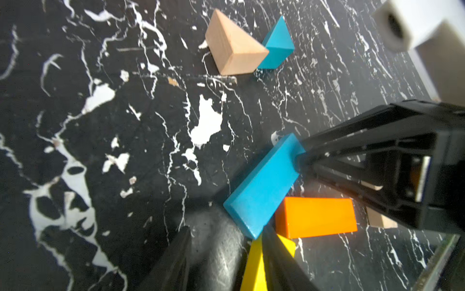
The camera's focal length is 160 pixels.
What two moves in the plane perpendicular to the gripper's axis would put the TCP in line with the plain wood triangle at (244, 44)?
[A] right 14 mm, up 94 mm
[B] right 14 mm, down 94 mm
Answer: A
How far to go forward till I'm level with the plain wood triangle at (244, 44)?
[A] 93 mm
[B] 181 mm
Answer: A
